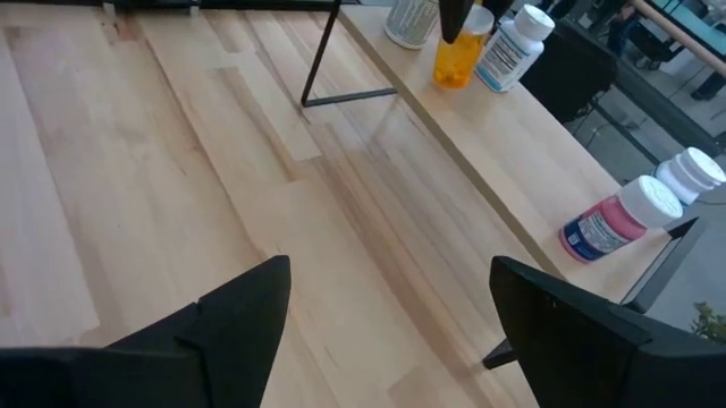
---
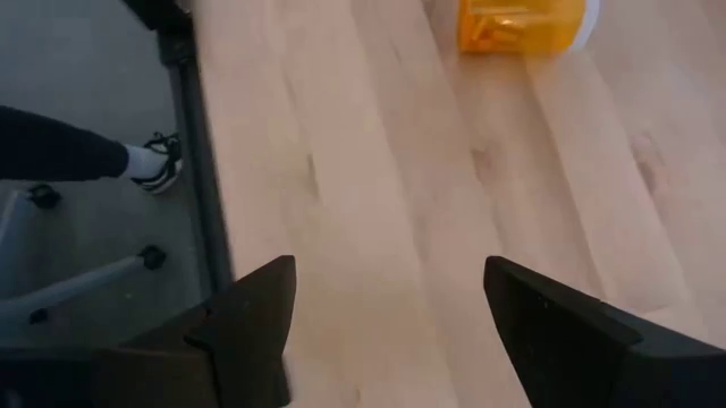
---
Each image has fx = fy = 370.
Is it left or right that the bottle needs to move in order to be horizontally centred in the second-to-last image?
Left
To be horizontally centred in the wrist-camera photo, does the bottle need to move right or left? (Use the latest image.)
Left
